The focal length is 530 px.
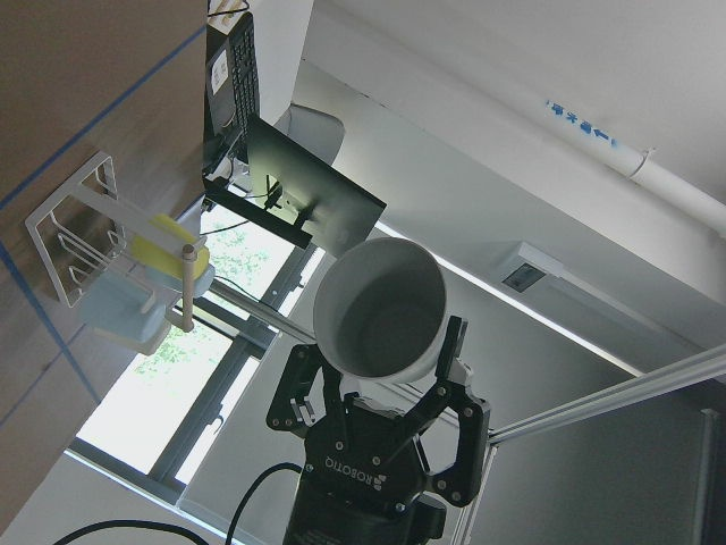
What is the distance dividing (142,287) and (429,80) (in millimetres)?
2113

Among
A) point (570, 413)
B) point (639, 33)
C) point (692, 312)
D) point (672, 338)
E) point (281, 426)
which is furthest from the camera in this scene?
point (672, 338)

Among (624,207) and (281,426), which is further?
(624,207)

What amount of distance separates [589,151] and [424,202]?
0.802 metres

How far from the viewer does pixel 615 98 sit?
8.490 ft

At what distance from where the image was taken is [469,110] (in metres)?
2.446

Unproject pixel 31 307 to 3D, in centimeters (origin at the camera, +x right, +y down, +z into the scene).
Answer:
(-44.1, 4.2, 69.9)

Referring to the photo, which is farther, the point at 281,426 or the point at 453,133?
the point at 453,133

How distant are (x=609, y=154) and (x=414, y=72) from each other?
96.9 centimetres

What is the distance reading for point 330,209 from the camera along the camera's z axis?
3.772 feet

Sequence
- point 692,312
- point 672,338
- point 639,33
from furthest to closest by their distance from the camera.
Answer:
1. point 672,338
2. point 692,312
3. point 639,33

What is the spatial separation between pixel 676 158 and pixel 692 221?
15.09 inches

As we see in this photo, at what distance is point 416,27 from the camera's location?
2.392m

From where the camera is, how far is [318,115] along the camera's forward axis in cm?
225.9

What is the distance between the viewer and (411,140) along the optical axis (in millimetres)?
2419

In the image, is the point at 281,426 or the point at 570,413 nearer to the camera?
the point at 281,426

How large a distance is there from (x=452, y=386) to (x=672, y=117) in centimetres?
275.2

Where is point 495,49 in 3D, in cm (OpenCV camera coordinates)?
(65.3, -112.1, 261.4)

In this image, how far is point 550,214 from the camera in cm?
239.9

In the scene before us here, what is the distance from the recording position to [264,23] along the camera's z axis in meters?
1.204

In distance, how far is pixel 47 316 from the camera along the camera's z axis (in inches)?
29.72

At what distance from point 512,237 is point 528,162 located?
1.293 ft

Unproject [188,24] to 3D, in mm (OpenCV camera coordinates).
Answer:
(-230, -330, 693)
